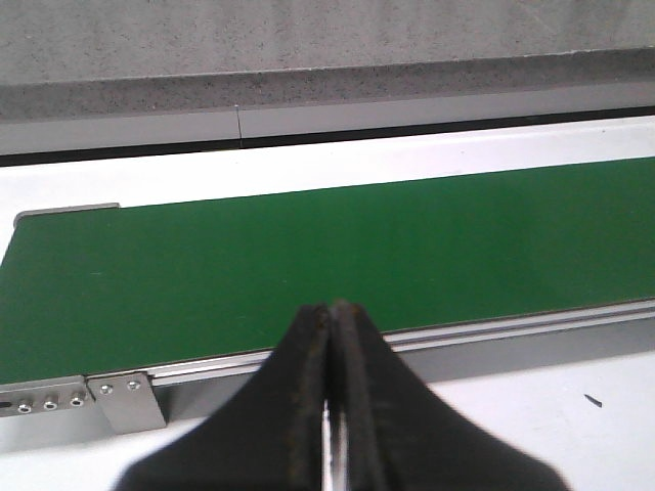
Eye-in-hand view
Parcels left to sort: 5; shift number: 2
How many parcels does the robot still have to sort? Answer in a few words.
5 parcels

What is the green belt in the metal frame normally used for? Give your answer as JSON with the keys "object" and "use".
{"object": "green conveyor belt", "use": "moving items from one place to another"}

Measure how far the point at (574, 297) and the point at (429, 455) are from each other. Use cm.
32.4 cm.

Which is further into the scene, the point at (429, 455) or the bare green conveyor belt seen at (307, 256)?
The bare green conveyor belt seen at (307, 256).

How far is the point at (574, 297) from where the picture was taken (cm)?
34.4 cm.

What is the Euclidean distance between the point at (358, 163) and the bare green conveyor belt seen at (307, 256) (cm)?
22.2 cm.

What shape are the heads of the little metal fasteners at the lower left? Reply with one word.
Round

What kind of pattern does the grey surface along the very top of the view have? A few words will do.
Fine speckles

